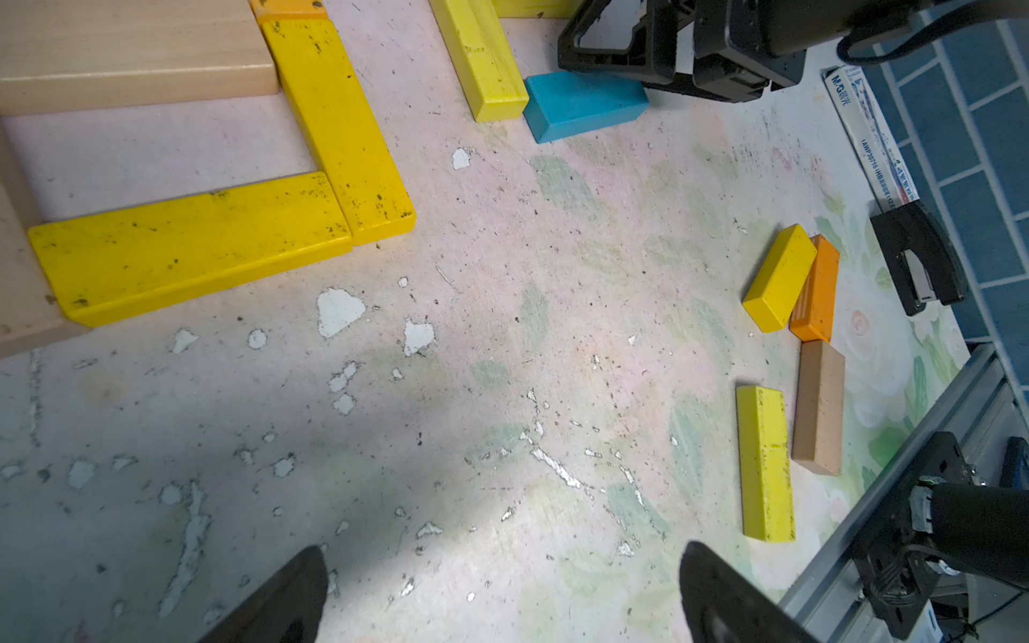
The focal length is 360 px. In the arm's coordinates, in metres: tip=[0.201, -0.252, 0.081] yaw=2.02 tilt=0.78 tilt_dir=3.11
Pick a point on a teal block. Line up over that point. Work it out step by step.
Teal block: pixel (576, 103)
Spot straight below the gripper: (437, 501)
Offset right in the picture ≈ 0.069 m
Offset up in the picture ≈ 0.199 m
Picture right, in the arm's axes = (cos(yaw), sin(yaw)) = (cos(2.02), sin(2.02)) = (-0.434, 0.901)
Picture up, in the arm's axes = (-sin(yaw), cos(yaw)) = (-0.901, -0.434)
Move = offset right * picture right + offset up * picture up = 0.069 * (-0.434, 0.901) + 0.199 * (-0.901, -0.434) = (-0.209, -0.024) m
Goal = tip + move = (0.201, -0.252) + (-0.209, -0.024) = (-0.008, -0.276) m
Distance to move = sqrt((-0.209)^2 + (-0.024)^2) = 0.210 m
Lined up before the move (within 0.02 m)? 0.210 >= 0.02, so no
